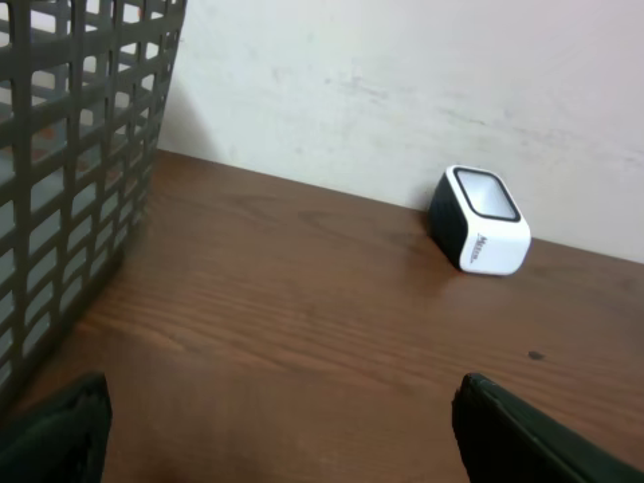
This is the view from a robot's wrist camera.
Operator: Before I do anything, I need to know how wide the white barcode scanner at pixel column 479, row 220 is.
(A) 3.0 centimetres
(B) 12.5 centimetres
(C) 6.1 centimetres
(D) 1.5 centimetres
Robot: B
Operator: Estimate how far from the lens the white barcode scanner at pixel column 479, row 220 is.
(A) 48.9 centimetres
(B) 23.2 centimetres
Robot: A
